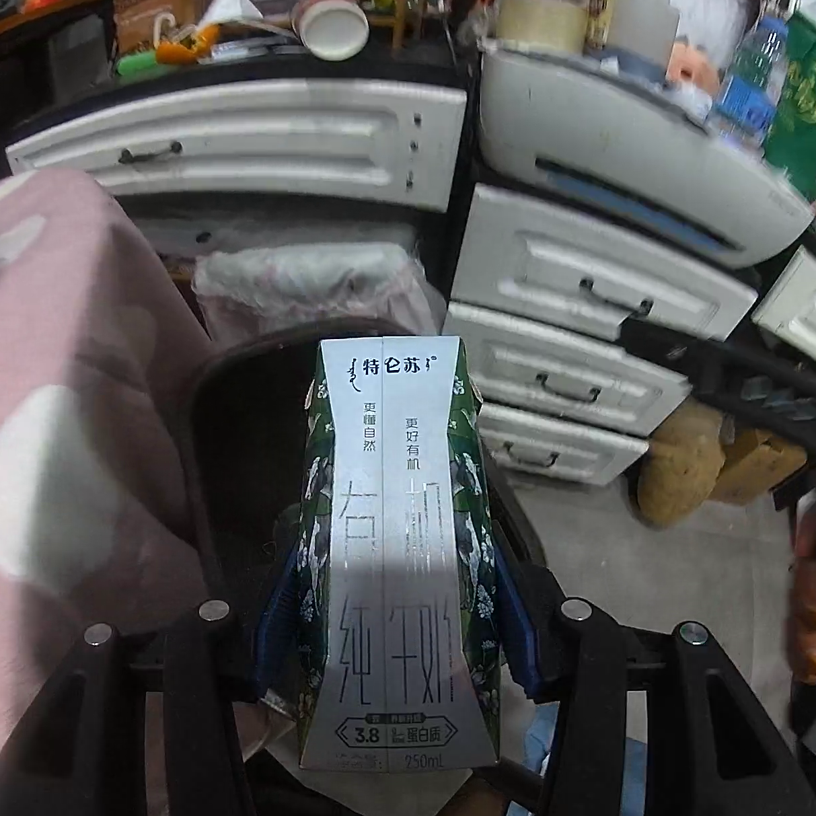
How much is the width of the green packet near x=397, y=565, in cm?
Answer: 4.8
distance from camera to the green packet near x=397, y=565, in cm?
Answer: 9.0
